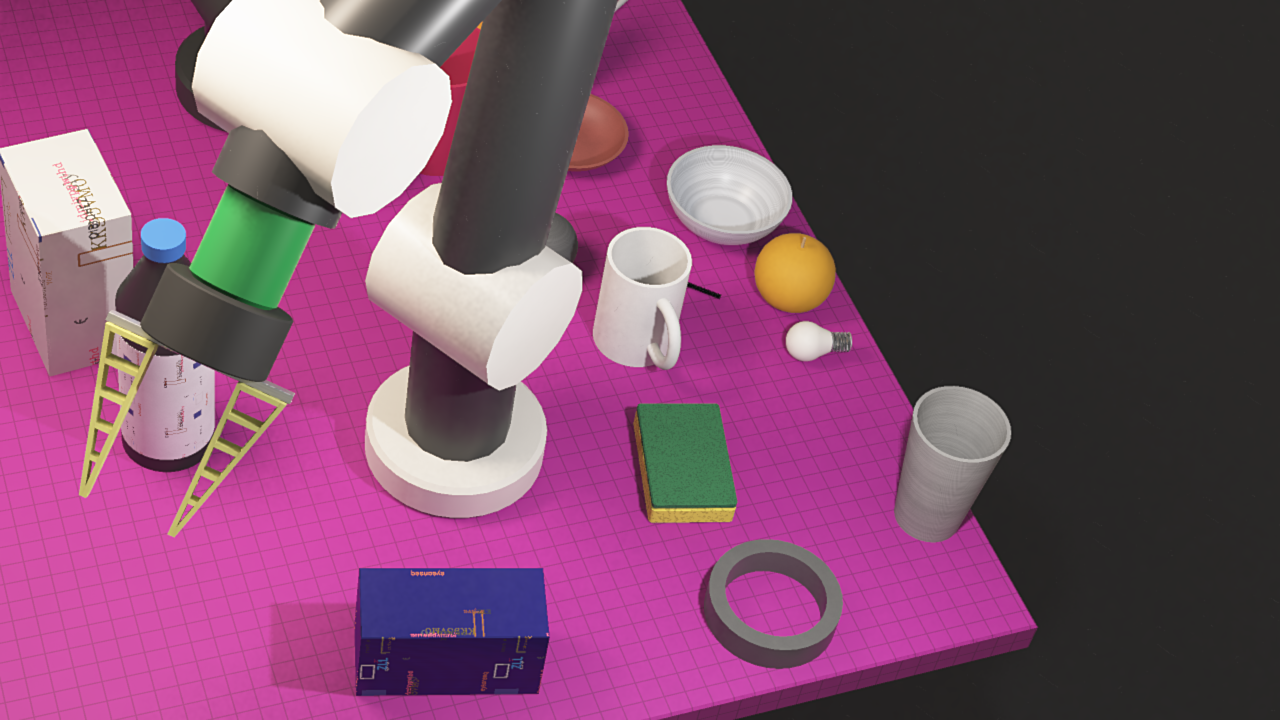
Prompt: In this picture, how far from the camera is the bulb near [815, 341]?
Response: ~1.79 m

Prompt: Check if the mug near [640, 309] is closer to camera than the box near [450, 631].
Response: no

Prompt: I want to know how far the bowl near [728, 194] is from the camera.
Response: ~1.93 m

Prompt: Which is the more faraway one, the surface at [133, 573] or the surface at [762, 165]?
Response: the surface at [762, 165]

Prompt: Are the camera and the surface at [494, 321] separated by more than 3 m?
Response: no

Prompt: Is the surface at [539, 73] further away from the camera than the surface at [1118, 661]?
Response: no

